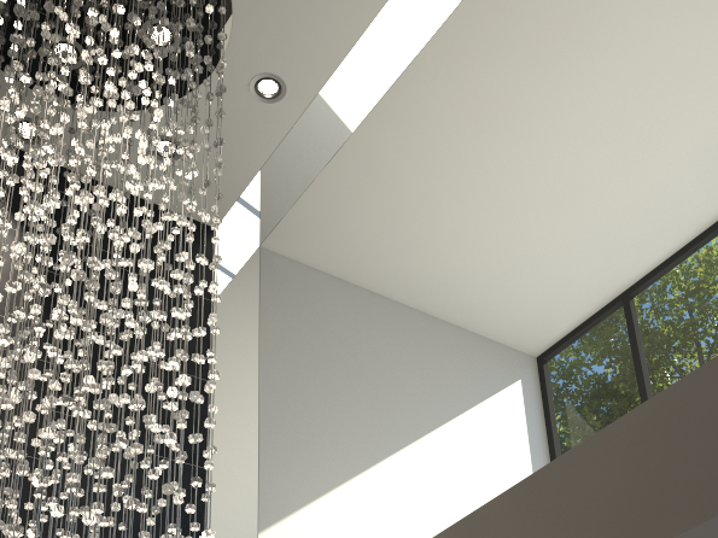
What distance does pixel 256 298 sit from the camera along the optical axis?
21.2ft

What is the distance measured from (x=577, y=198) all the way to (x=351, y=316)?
158cm

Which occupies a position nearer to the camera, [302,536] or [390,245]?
[302,536]

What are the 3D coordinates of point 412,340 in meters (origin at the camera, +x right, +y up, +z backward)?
(0.35, -0.47, -7.05)

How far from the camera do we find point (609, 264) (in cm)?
696

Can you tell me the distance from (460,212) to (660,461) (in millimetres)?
3498

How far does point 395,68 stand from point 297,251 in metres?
1.49

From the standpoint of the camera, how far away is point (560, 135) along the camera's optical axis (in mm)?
6108

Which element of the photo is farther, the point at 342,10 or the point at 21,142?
the point at 342,10

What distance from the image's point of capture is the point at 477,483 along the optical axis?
261 inches

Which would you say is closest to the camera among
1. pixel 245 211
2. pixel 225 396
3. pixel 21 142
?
pixel 21 142

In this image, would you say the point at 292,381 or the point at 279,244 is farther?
the point at 279,244

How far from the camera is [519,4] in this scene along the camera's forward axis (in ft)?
17.9

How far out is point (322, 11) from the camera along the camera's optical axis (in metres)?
5.48

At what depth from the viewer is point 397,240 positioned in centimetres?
673

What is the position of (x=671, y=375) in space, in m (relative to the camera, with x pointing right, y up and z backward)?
(1.97, -0.65, -6.52)

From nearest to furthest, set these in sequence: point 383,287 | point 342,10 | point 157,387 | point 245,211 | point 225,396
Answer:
1. point 157,387
2. point 342,10
3. point 225,396
4. point 245,211
5. point 383,287

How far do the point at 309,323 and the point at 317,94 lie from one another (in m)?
1.42

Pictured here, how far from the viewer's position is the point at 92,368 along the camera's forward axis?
18.1ft

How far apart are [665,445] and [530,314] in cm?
414

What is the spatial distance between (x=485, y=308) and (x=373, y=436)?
1422 mm

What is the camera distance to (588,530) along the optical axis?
11.0ft

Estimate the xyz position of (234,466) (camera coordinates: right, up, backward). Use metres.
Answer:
(-0.68, -1.06, -5.63)
